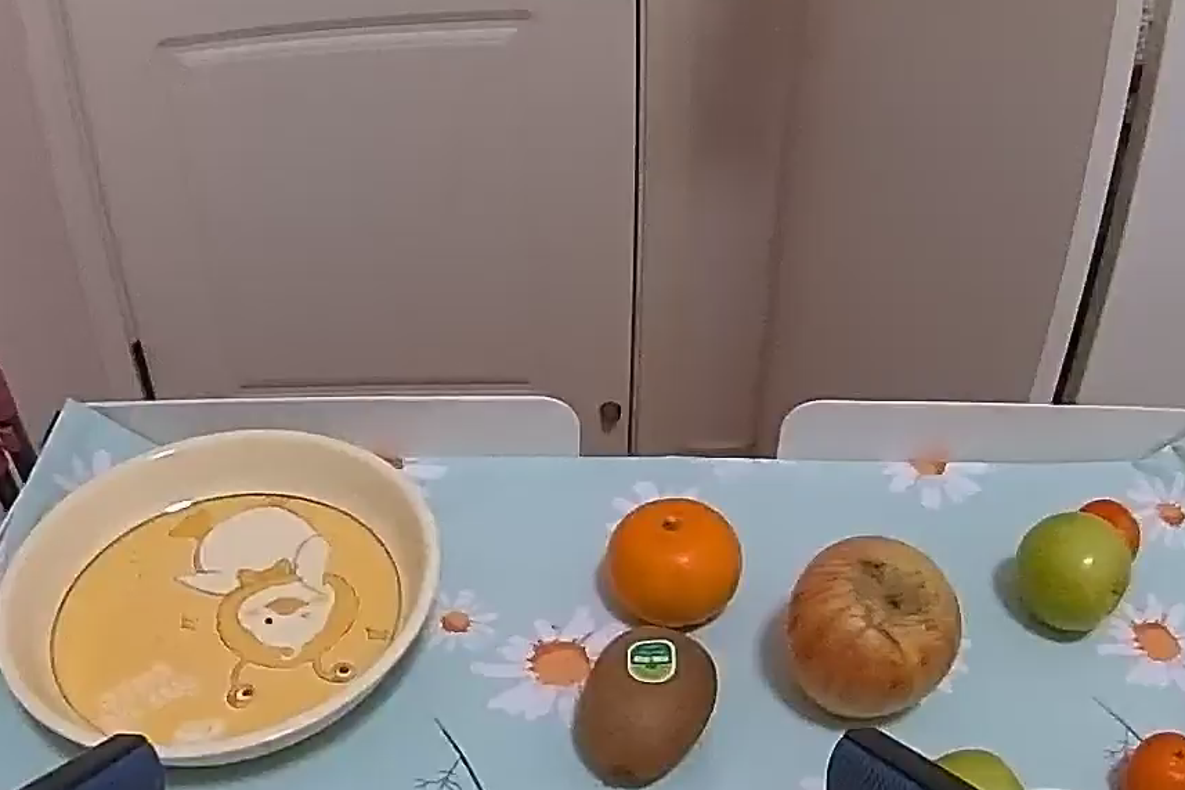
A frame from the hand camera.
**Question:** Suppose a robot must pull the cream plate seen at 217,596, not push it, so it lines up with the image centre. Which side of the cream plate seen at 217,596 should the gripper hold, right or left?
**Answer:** Right.

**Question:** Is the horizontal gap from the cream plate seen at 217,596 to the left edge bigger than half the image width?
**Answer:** No.

